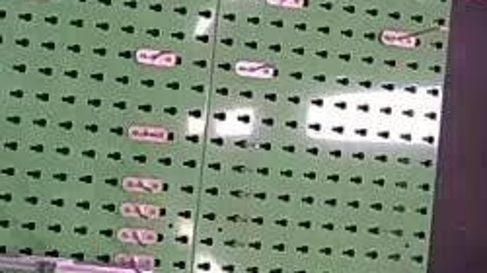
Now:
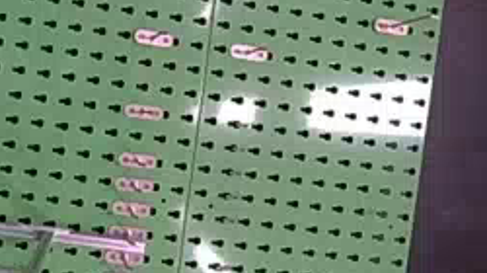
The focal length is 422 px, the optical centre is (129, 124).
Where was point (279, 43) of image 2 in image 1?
[284, 59]
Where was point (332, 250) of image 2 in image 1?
[347, 272]
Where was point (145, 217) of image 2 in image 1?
[152, 244]
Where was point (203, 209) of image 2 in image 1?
[212, 233]
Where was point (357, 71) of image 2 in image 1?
[365, 85]
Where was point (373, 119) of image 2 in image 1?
[383, 135]
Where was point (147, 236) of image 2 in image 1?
[154, 264]
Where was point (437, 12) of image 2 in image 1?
[444, 23]
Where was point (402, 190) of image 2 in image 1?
[416, 206]
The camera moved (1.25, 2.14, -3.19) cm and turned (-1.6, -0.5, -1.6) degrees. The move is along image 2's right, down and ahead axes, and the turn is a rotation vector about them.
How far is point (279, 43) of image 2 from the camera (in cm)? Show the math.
In image 1: (284, 59)
Lens distortion: small
Corrected for the turn = (284, 59) rotated by (1.6, 0.5, 1.6) degrees = (291, 51)
Parallax in x = 291 - 279 = 12 px
Pixels from centre = 291 - 129 = 162 px
Depth = (focal length * move right - pixels from centre * move ahead) / parallax = (422 * 1.25 - 162 * (-3.19)) / 12 = (527.5 - (-516.78)) / 12 = 1044.28 / 12 = 87.0 cm
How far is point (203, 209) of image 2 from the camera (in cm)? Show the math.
In image 1: (212, 233)
Lens distortion: small
Corrected for the turn = (212, 233) rotated by (1.6, 0.5, 1.6) degrees = (212, 223)
Parallax in y = 223 - 209 = 14 px
Pixels from centre = 223 - 124 = 99 px
Depth = (focal length * move down - pixels from centre * move ahead) / parallax = (422 * 2.14 - 99 * (-3.19)) / 14 = (903.08 - (-315.81)) / 14 = 1218.89 / 14 = 87.1 cm
